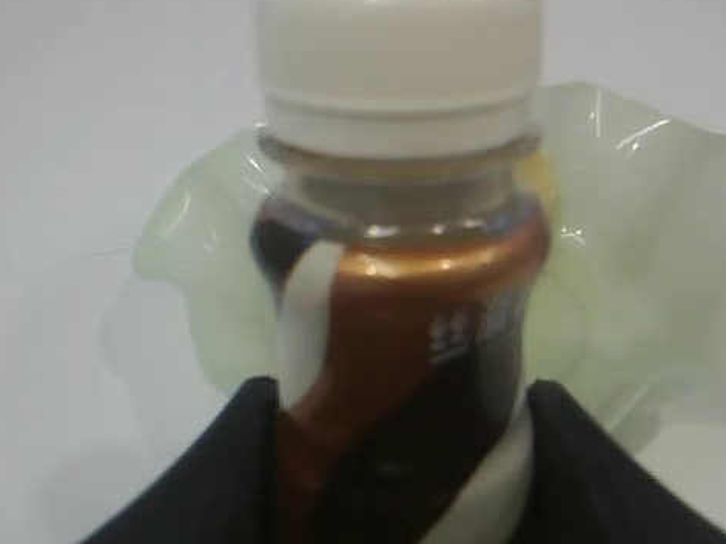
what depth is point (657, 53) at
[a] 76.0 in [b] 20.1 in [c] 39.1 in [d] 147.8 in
b
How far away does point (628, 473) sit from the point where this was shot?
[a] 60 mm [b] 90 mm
b
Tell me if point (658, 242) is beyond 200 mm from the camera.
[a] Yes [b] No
a
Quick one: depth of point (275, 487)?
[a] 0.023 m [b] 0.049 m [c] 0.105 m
c
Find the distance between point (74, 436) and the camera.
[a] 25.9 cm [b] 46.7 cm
a
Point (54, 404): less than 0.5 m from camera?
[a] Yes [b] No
a
